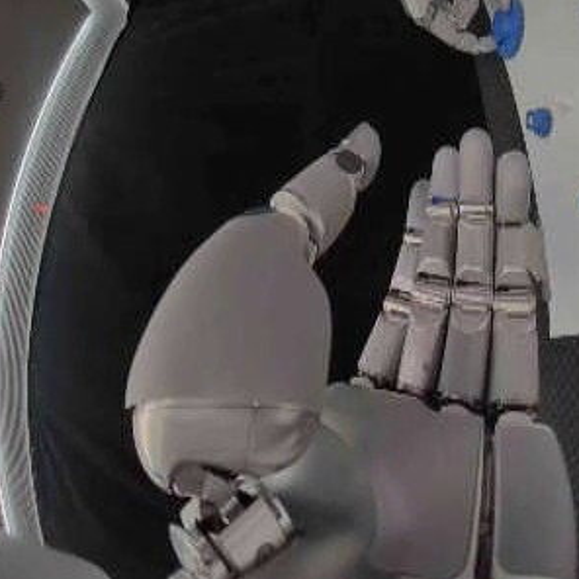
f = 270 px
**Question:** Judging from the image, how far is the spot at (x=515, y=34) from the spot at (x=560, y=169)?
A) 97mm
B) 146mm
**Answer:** B

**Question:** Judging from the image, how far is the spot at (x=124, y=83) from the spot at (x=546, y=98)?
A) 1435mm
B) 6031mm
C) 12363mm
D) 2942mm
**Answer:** A

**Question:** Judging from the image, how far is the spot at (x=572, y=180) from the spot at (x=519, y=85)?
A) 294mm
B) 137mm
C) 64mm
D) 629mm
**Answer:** B

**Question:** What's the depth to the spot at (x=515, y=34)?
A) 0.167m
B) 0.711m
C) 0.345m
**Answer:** A

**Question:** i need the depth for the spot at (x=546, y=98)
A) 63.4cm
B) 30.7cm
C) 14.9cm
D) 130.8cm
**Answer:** C

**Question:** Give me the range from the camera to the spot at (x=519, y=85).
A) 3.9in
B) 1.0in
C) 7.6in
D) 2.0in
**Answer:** C

